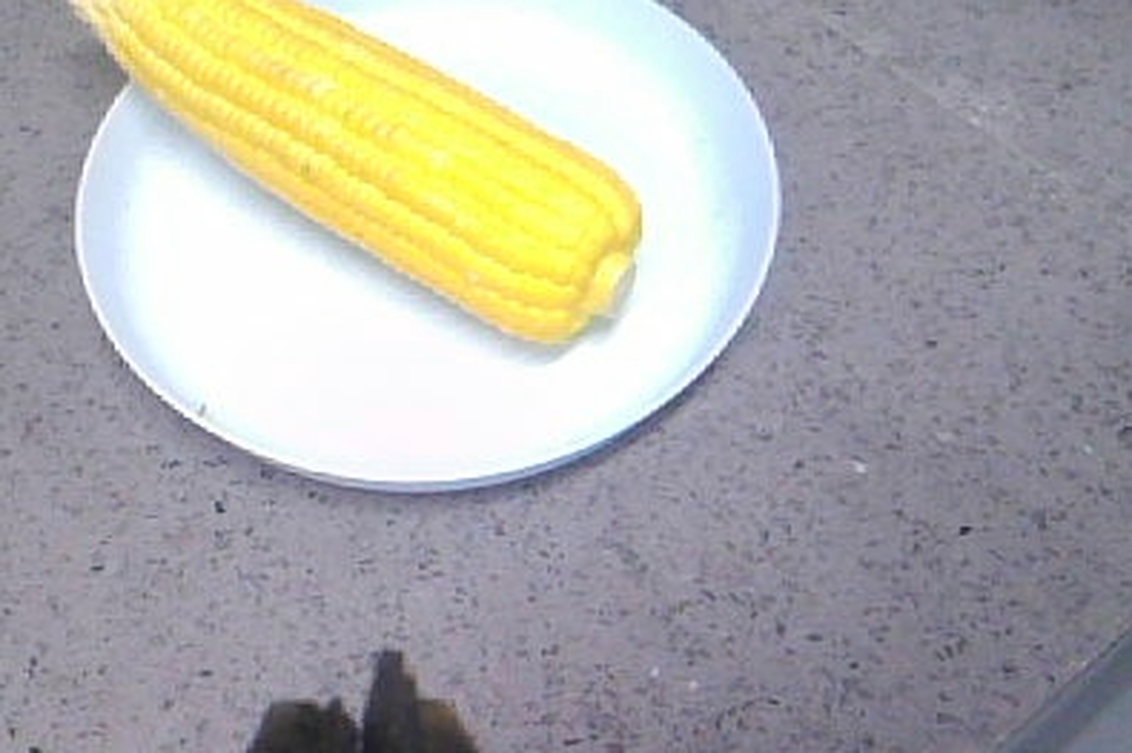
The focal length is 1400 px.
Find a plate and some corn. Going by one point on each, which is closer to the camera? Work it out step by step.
Plate: pixel (290, 345), depth ≈ 36.5 cm
Corn: pixel (457, 190), depth ≈ 33.1 cm
Compare the depths: 33.1 < 36.5
Closer to the camera: corn
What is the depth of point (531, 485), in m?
0.34
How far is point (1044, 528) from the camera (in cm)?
32.7
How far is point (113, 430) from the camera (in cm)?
36.0
